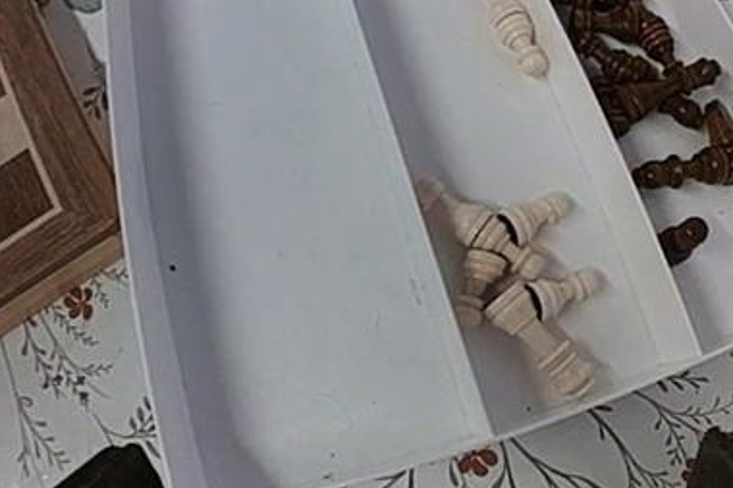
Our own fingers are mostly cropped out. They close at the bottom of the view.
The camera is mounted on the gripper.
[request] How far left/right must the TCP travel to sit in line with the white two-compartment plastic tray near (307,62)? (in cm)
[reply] Left 4.6 centimeters
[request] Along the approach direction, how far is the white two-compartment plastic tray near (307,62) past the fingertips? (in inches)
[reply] 8.3 inches
